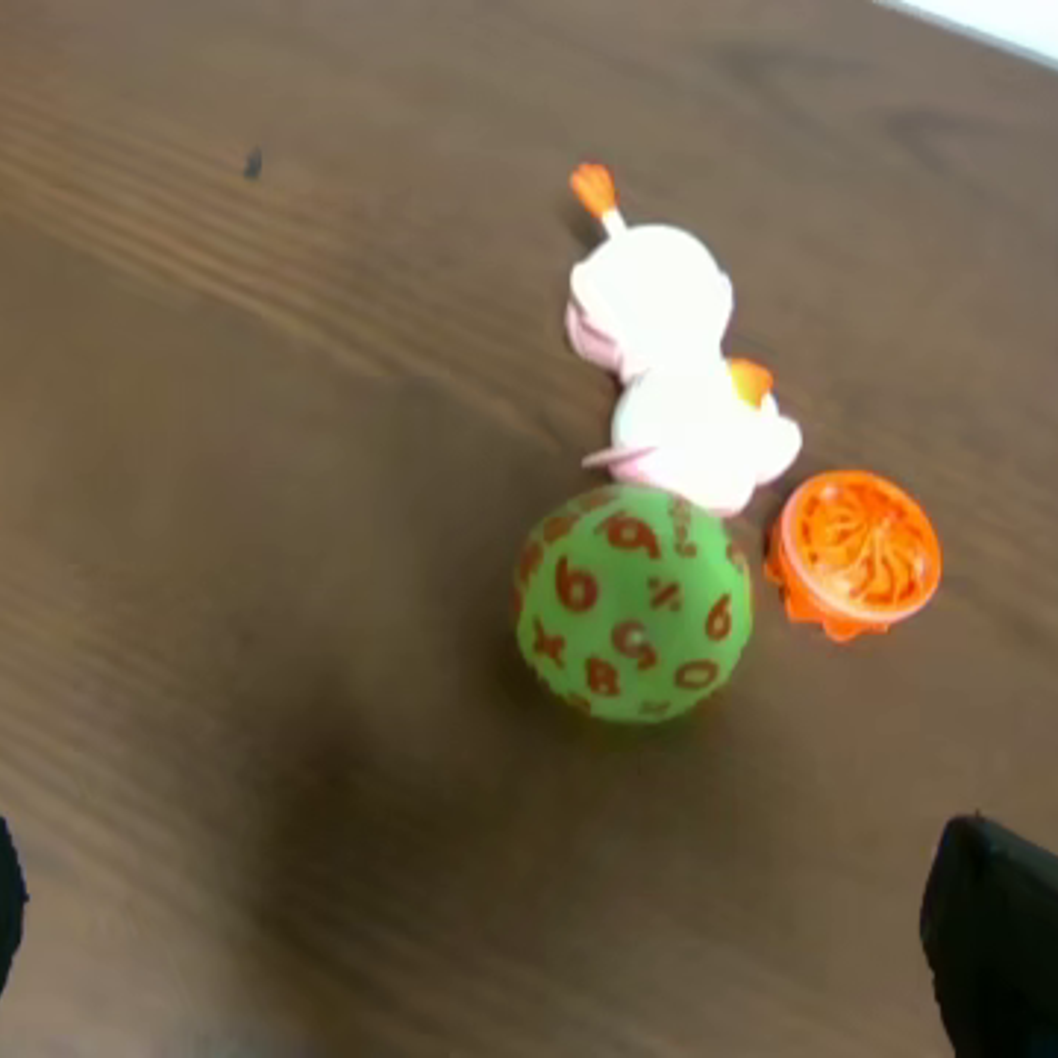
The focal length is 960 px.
To help someone find the orange disc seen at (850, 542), should I tell them to look right of the green ball in the image?
yes
Which side of the orange disc would you tap to send it away from the middle of the picture, left or right?
left
